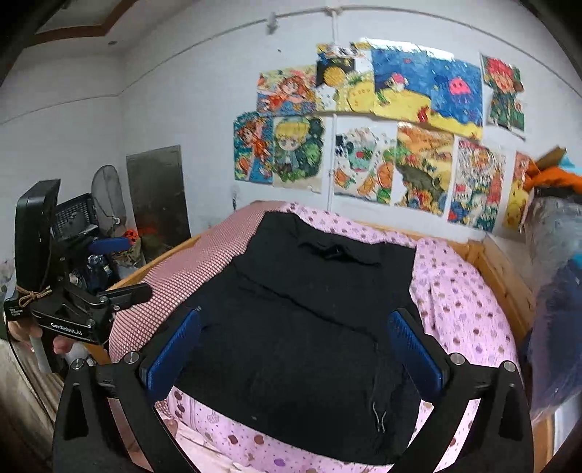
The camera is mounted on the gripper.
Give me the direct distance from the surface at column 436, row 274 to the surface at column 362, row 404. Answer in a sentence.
The real-world distance between the surface at column 436, row 274 and the surface at column 362, row 404 is approximately 44.3 cm.

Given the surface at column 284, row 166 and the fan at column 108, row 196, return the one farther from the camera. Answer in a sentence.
Depth comparison of the surface at column 284, row 166 and the fan at column 108, row 196: the farther is the fan at column 108, row 196.

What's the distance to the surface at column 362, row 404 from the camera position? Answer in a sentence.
In camera coordinates, the surface at column 362, row 404 has a depth of 25.9 cm.

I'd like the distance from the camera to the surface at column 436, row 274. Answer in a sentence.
Relative to the camera, the surface at column 436, row 274 sits at a depth of 54.3 cm.

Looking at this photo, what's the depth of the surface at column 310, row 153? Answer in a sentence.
The range from the camera to the surface at column 310, row 153 is 94.6 cm.

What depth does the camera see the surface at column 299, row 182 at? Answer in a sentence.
The photo places the surface at column 299, row 182 at a depth of 102.4 cm.

